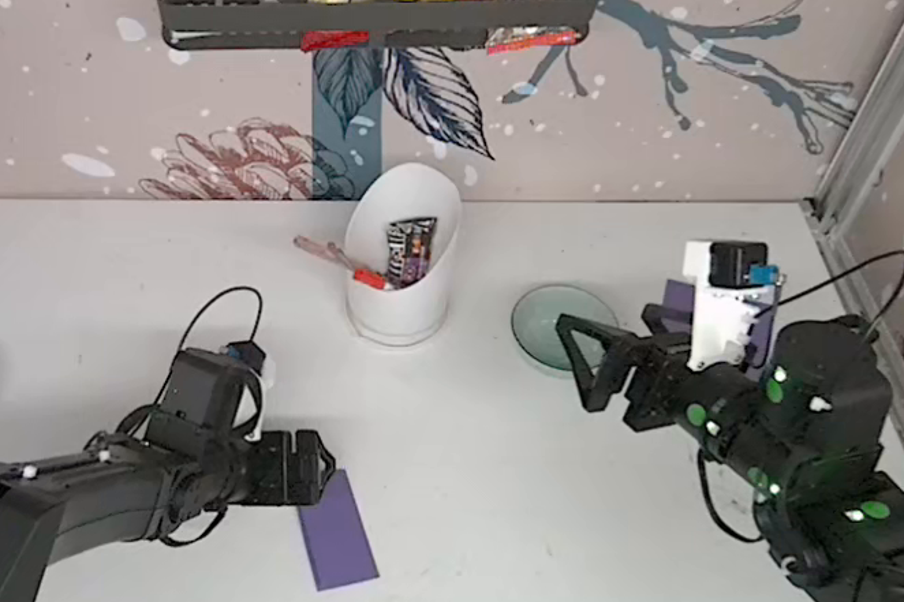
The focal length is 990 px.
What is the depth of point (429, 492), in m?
0.985
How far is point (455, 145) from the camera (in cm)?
123.5
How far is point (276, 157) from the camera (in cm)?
124.2
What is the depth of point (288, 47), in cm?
92.2
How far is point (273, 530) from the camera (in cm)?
96.3
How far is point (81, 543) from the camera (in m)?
0.615
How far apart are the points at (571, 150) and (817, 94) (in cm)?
29.4
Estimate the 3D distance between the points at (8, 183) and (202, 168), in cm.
24.5
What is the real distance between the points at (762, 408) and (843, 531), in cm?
8.7
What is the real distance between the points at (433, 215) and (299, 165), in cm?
24.5
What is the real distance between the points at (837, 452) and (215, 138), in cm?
80.9
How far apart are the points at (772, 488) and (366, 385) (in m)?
0.496
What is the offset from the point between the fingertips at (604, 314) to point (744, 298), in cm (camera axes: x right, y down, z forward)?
6.3, -1.4, -11.4
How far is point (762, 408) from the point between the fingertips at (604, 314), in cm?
17.8
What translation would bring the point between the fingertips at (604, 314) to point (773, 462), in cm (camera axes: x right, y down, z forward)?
6.5, 9.2, -15.2
